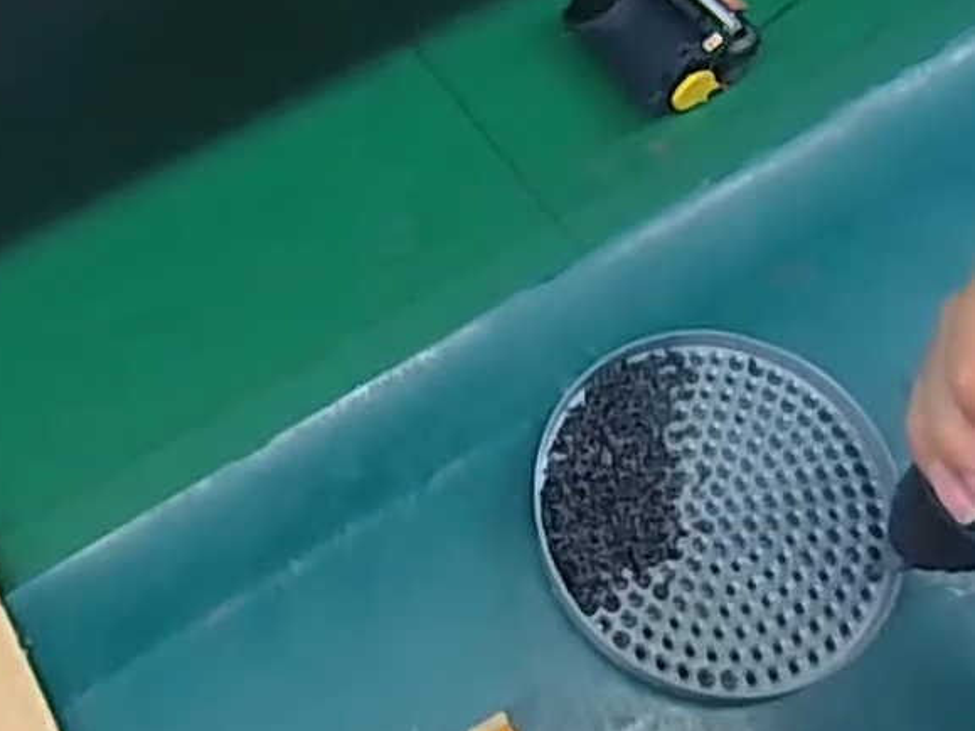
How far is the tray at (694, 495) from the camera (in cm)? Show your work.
Endpoints: (716, 332), (716, 704)
True size ≈ 12.2 cm
Size in pixels = 704 - 332 = 372 px
Focal length ≈ 1070 px
Depth = focal length * true size / size in pixels = 1070 * 12.2 / 372 = 35.1 cm
